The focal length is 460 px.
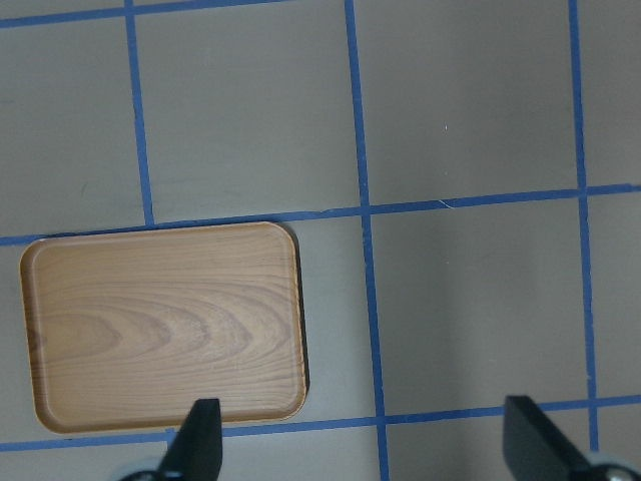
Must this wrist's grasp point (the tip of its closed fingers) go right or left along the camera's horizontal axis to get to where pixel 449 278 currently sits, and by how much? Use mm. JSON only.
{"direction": "right", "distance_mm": 130}

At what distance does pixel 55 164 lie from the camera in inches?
20.60

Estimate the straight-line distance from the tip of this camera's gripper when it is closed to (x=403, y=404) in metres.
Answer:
0.40

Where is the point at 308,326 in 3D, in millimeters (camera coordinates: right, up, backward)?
(-16, -95, -528)

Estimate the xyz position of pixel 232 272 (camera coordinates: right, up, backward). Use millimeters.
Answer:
(-102, -34, -526)

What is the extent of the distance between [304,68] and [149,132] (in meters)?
0.19

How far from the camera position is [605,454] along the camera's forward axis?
531 mm

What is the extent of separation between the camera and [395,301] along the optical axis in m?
0.53

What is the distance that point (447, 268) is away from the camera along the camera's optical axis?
0.52 meters

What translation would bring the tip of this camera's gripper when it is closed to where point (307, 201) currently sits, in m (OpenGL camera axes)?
(-0.030, 0.103, -0.362)

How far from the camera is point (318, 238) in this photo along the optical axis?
52.4 centimetres

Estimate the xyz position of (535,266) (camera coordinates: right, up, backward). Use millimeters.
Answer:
(238, -27, -522)

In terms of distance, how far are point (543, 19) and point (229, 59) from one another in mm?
348

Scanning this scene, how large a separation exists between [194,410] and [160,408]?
1.460ft

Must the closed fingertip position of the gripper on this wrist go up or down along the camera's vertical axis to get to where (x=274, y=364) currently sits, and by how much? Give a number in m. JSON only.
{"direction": "down", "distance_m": 0.081}

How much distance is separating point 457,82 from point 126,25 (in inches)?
14.65

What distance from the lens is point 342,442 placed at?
1.753ft

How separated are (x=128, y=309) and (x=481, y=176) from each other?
425 millimetres

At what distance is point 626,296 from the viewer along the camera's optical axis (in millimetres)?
523

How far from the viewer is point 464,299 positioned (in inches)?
20.67

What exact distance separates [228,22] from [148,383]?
1.366ft

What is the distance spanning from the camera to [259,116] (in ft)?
1.70
